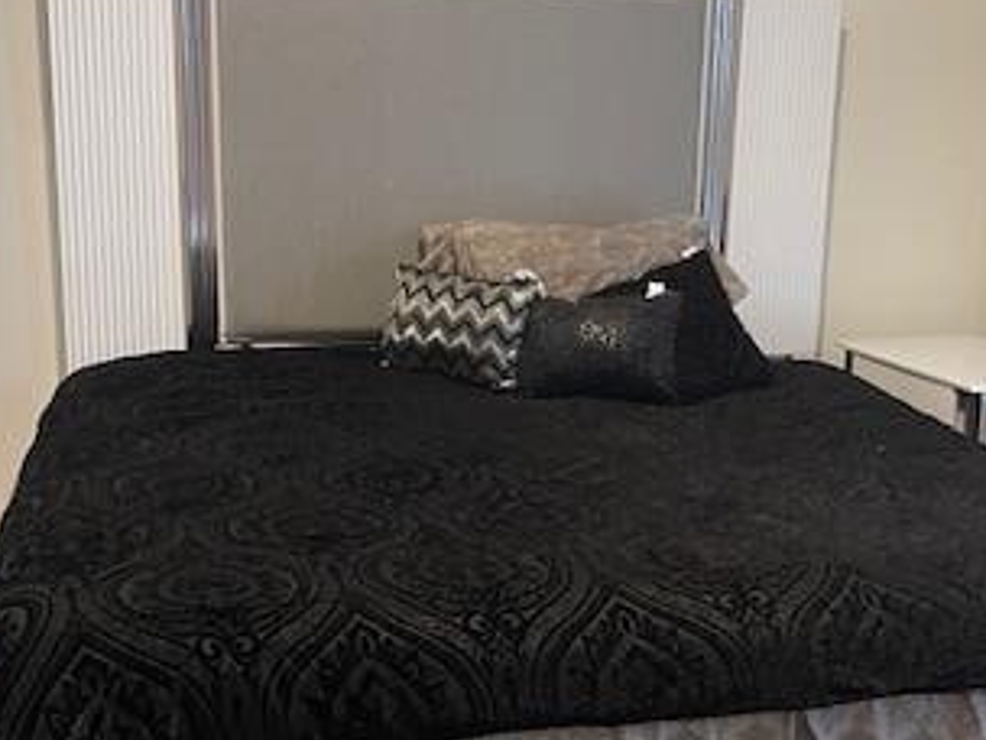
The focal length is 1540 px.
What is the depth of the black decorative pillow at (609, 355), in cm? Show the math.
Edge pixels: (520, 348), (676, 348)
Actual size ≈ 34.0 cm
Apparent size = 676 - 520 = 156 px
Distance = focal length * actual size / apparent size = 1540 * 34.0 / 156 = 335.6 cm
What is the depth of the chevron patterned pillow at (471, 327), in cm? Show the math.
Edge pixels: (390, 299), (525, 336)
Actual size ≈ 31.8 cm
Apparent size = sqrt((525 - 390)^2 + (336 - 299)^2) = 140 px
Distance = focal length * actual size / apparent size = 1540 * 31.8 / 140 = 349.8 cm
